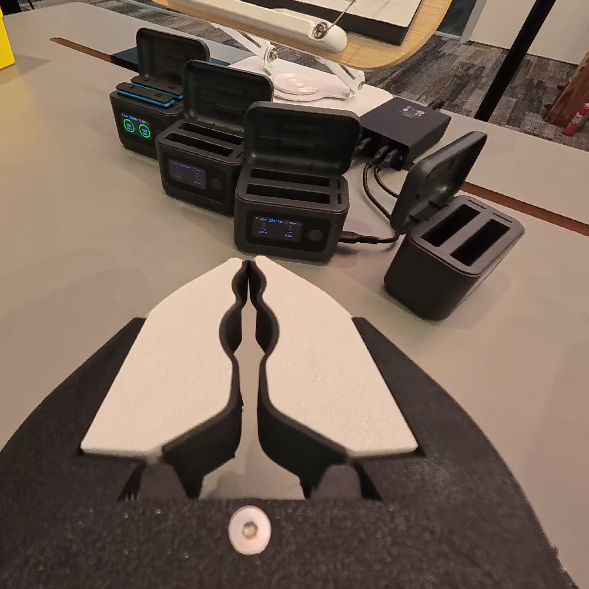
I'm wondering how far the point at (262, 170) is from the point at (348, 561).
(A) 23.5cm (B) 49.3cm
A
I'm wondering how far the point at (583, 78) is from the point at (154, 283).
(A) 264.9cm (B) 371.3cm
A
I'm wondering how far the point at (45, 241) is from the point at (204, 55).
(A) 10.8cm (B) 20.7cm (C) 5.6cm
B
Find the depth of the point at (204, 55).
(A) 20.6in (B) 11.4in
B
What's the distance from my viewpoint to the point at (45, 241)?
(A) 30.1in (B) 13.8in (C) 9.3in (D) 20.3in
C
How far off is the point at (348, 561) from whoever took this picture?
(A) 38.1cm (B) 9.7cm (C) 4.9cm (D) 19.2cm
C
